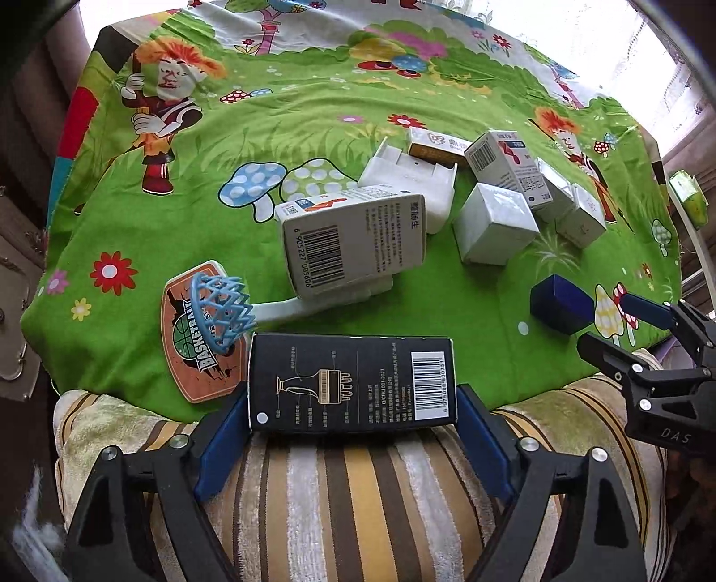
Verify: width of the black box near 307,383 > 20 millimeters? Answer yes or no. Yes.
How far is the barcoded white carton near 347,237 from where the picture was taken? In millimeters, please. 117 millimeters.
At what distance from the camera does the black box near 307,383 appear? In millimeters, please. 96 millimeters.
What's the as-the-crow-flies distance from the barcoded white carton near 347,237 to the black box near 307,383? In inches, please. 2.5 inches.
